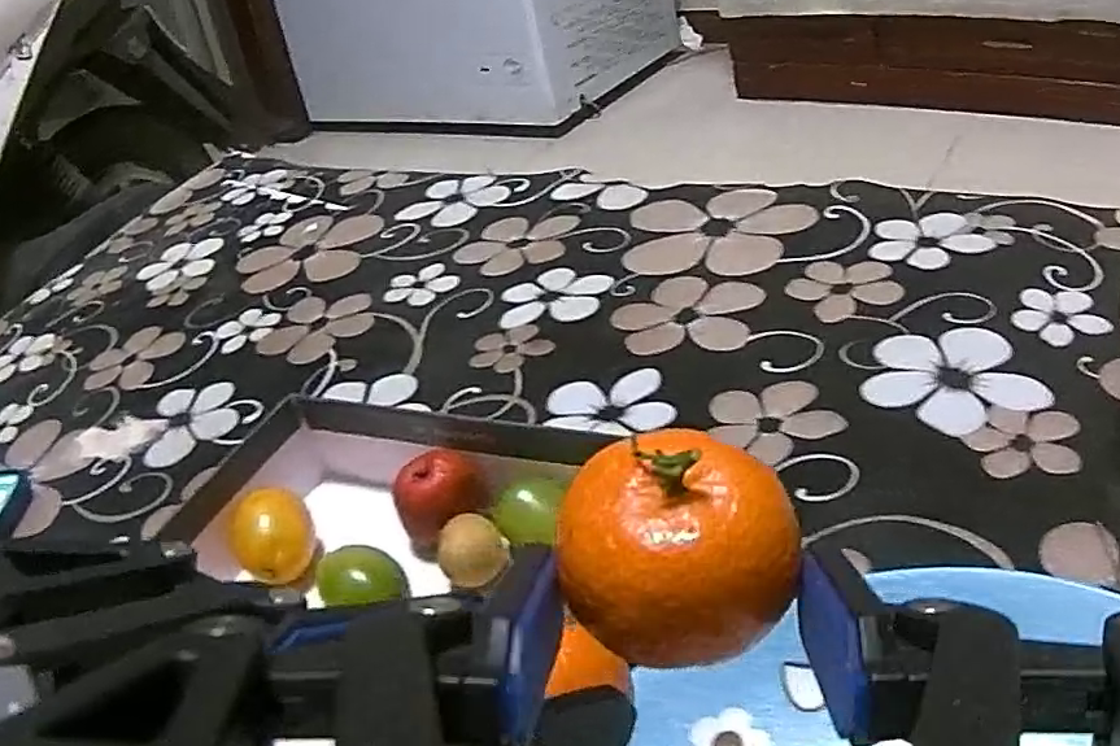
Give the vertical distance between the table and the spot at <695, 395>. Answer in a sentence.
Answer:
Relative to the table, the height of the spot at <695, 395> is 0.000 m.
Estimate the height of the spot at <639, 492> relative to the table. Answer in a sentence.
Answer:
Measured up from the table, the spot at <639, 492> is at 0.148 m.
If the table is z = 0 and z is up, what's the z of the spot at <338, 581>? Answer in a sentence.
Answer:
Relative to the table, the height of the spot at <338, 581> is 0.026 m.
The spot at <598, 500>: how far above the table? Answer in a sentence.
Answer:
Relative to the table, the height of the spot at <598, 500> is 0.147 m.
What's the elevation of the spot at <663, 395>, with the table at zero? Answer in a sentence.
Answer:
Relative to the table, the height of the spot at <663, 395> is 0.000 m.
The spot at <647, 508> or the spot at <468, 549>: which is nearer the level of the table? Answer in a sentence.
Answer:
Of the spot at <647, 508> and the spot at <468, 549>, the spot at <468, 549> is lower.
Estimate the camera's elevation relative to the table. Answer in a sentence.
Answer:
The camera is 0.240 m above the table.
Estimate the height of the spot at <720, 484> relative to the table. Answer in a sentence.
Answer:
The spot at <720, 484> is 0.147 m above the table.
